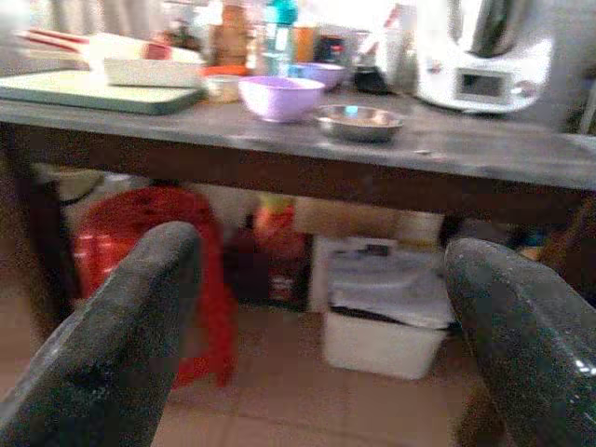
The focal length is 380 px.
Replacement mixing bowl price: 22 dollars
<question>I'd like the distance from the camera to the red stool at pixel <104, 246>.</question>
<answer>Somewhere near 0.762 m.</answer>
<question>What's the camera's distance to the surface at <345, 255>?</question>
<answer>Somewhere near 1.092 m.</answer>
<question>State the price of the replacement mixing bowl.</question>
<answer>22 dollars</answer>
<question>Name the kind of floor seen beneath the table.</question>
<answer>A tiled floor</answer>
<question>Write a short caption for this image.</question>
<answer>Gripper facing a cluttered kitchen table</answer>
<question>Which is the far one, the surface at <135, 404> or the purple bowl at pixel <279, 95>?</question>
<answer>The purple bowl at pixel <279, 95> is further away.</answer>
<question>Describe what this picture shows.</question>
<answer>A gripper with two dark fingers faces a cluttered table holding bowls, bottles and a white appliance, with a red plastic stool and a white bin stored underneath.</answer>
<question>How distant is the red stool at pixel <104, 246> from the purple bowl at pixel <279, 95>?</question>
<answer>Roughly 0.471 m.</answer>
